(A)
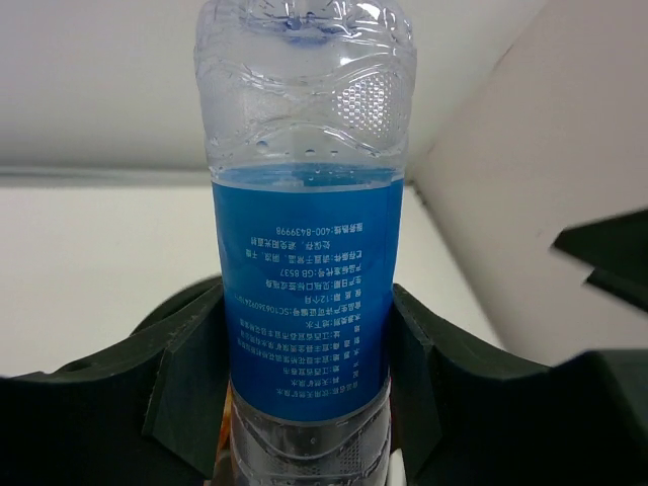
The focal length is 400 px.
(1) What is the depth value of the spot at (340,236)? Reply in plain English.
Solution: The spot at (340,236) sits about 100 millimetres away.
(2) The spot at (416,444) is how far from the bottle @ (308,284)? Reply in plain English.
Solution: Best guess: 48 millimetres.
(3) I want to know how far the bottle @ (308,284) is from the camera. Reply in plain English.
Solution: Roughly 102 millimetres.
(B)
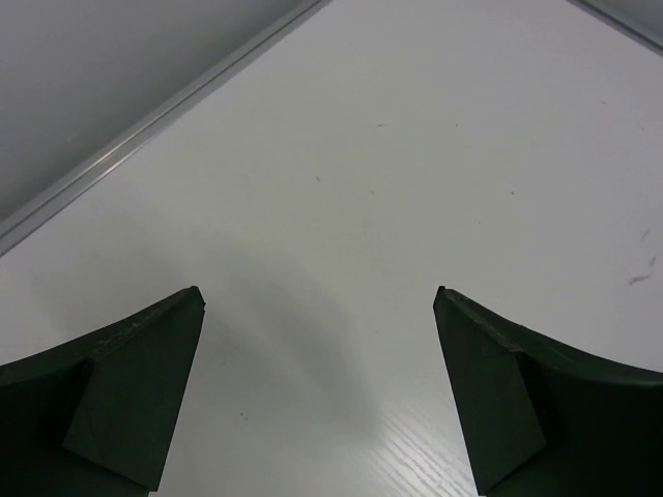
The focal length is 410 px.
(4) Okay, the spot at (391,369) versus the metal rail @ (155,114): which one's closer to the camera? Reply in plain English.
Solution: The spot at (391,369) is in front.
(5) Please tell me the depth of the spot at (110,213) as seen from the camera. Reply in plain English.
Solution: Close to 298 millimetres.
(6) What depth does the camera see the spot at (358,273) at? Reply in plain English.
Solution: Close to 290 millimetres.
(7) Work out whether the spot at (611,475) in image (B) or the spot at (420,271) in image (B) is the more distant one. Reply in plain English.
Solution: The spot at (420,271) in image (B) is deeper.
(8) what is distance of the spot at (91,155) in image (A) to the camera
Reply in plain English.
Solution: It's 547 millimetres away.
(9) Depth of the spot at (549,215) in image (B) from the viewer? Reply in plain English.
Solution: Roughly 313 millimetres from the viewpoint.
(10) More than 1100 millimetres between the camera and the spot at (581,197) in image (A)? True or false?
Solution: false
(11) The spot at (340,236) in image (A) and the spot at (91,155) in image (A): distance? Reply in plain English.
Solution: ~570 millimetres
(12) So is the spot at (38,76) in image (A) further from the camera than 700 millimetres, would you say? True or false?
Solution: false
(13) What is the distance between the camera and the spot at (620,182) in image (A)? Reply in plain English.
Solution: Maybe 556 millimetres.
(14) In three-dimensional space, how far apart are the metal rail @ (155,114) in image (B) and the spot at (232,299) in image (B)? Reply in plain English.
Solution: roughly 206 millimetres
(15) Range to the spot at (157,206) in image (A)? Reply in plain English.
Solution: It's 545 millimetres away.
